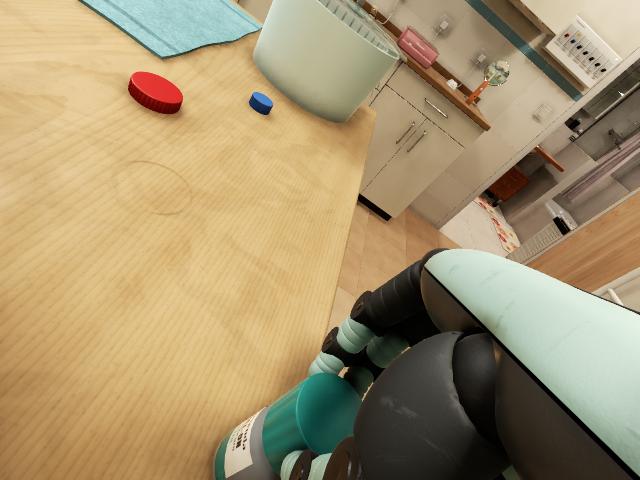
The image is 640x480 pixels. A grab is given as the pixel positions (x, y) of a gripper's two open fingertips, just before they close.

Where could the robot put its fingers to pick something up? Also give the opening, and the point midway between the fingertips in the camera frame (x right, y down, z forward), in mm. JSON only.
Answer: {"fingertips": [[117, 79], [189, 111]], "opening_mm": 76, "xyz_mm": [-186, -163, 388]}

